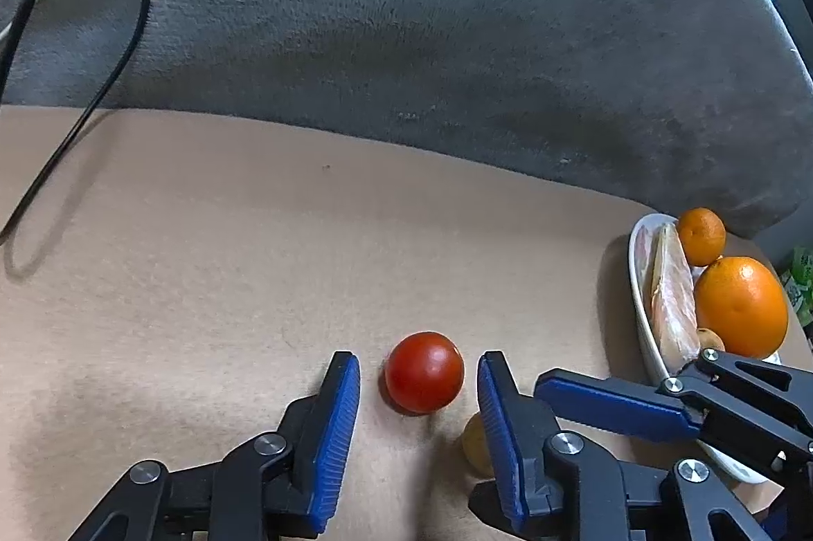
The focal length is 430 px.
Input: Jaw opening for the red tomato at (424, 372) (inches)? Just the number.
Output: 1.0
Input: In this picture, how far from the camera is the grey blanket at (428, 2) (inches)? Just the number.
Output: 5.6
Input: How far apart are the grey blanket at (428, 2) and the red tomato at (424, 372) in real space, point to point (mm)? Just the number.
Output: 132
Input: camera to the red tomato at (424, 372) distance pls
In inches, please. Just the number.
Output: 4.7
